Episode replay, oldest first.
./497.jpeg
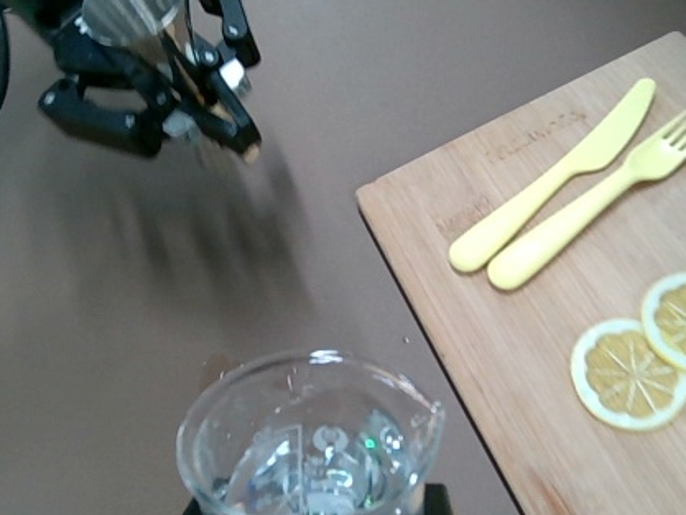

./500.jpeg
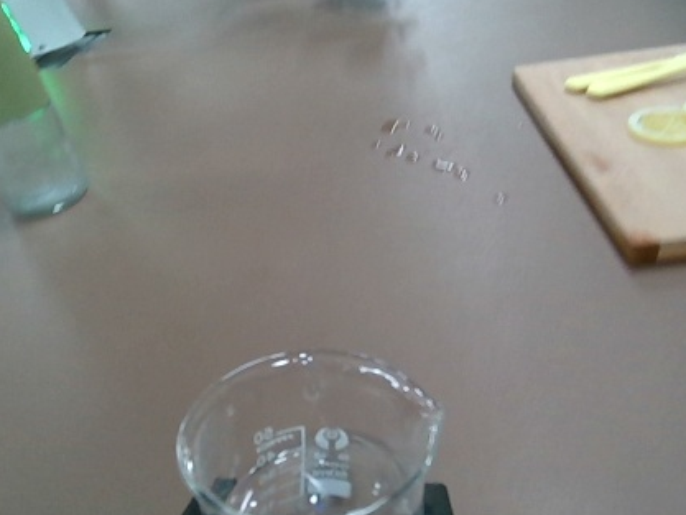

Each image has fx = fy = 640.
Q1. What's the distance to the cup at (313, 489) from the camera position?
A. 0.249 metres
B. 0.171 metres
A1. B

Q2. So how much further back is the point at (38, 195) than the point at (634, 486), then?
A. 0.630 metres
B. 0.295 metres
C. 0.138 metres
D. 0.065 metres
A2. B

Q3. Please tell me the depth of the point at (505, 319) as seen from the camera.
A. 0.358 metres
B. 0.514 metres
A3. A

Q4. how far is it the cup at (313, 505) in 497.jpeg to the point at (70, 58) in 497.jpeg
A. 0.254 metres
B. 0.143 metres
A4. A

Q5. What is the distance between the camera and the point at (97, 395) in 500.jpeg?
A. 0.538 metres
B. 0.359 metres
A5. B

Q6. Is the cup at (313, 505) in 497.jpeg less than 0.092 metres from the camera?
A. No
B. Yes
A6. A

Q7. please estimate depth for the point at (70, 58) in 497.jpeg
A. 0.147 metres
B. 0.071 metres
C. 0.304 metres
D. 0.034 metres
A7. C

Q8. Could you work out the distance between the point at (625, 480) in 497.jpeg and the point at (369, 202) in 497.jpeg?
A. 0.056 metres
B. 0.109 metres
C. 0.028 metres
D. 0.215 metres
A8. D

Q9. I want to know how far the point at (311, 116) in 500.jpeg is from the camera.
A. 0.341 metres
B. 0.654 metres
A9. B

